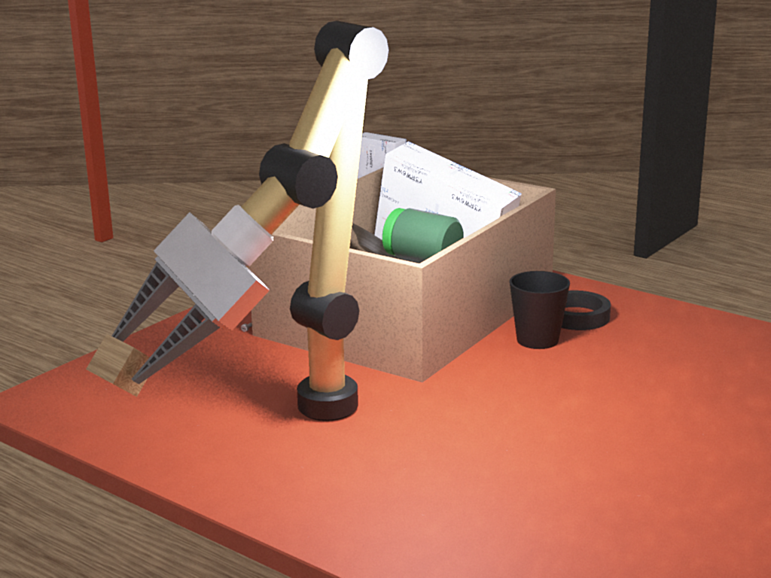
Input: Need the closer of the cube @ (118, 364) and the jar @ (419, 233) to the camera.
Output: the cube
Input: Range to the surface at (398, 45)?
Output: 455 centimeters
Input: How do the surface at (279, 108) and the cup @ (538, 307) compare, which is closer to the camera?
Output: the cup @ (538, 307)
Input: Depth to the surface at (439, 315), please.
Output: 168 centimeters
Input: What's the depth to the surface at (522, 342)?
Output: 178 centimeters
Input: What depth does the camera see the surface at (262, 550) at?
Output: 133 centimeters
